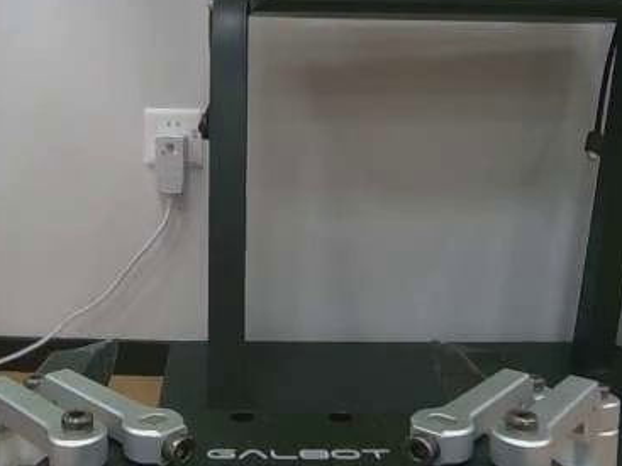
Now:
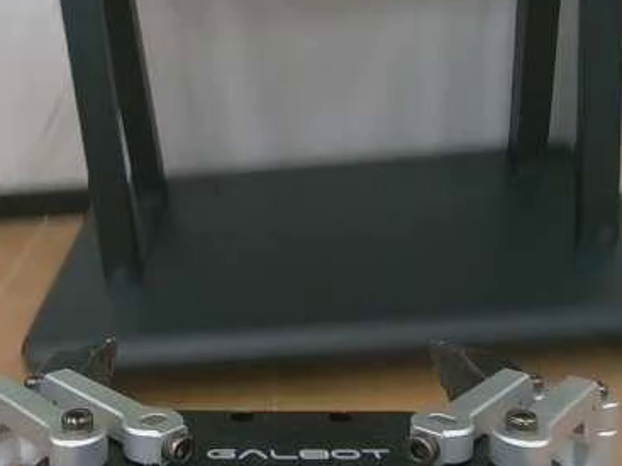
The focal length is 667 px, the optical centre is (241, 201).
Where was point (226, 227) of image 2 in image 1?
[318, 410]
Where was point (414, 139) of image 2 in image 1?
[477, 329]
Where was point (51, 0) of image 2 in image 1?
[152, 165]
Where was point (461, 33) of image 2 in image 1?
[531, 236]
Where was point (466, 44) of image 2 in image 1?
[534, 247]
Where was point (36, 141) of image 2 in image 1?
[107, 294]
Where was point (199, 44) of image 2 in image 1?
[286, 221]
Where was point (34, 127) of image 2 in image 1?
[108, 281]
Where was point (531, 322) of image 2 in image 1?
out of view
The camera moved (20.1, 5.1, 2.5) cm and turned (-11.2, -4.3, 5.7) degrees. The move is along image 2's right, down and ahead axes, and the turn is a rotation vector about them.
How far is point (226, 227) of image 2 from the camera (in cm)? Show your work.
In image 1: (318, 410)
Lens distortion: small
Without the rotation = (318, 410) rotated by (11.2, 4.3, -5.7) degrees = (379, 264)
Disparity in x = 379 − 226 = 153 px
Pixels from centre = 379 − 241 = 138 px
Depth = (focal length × move right − pixels from centre × move ahead) / disparity = (667 × 20.1 − 138 × 2.5) / 153 = (13406.7 − 345) / 153 = 13061.7 / 153 = 85.4 cm
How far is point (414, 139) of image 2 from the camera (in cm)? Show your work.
In image 1: (477, 329)
Lens distortion: small
Without the rotation = (477, 329) rotated by (11.2, 4.3, -5.7) degrees = (536, 172)
Disparity in x = 536 − 414 = 122 px
Pixels from centre = 536 − 241 = 295 px
Depth = (focal length × move right − pixels from centre × move ahead) / disparity = (667 × 20.1 − 295 × 2.5) / 122 = (13406.7 − 737.5) / 122 = 12669.2 / 122 = 103.8 cm
